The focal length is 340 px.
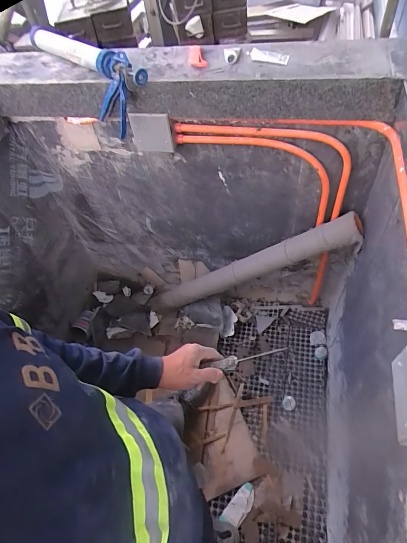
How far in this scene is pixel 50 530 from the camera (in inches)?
7.99

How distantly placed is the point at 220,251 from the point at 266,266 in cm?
26.7

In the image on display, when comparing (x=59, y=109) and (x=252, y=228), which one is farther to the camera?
(x=252, y=228)

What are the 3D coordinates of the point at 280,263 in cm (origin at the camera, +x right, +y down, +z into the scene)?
(29.2, -3.0, 127.7)

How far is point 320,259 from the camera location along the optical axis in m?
1.431

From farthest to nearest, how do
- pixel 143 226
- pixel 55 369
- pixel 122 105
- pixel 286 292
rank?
pixel 286 292, pixel 143 226, pixel 122 105, pixel 55 369

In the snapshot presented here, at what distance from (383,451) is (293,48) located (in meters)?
1.092

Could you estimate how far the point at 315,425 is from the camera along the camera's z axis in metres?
1.373

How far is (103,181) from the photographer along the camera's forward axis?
1264 mm

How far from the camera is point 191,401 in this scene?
4.580 ft

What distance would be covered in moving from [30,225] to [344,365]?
1287 millimetres

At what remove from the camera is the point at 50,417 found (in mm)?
249

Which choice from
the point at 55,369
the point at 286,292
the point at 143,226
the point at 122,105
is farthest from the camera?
the point at 286,292

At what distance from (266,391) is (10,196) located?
4.198ft

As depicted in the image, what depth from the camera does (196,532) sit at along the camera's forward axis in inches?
14.39

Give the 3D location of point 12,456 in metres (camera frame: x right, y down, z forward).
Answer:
(-0.117, 0.113, 0.206)

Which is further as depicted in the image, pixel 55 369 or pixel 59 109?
pixel 59 109

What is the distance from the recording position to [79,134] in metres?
1.083

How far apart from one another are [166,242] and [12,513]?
4.543ft

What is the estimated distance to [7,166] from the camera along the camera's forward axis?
3.684 ft

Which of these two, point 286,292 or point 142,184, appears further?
point 286,292

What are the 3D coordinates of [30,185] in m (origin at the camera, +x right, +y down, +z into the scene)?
(-0.635, -0.316, 1.240)

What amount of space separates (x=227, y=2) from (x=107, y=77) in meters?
1.847
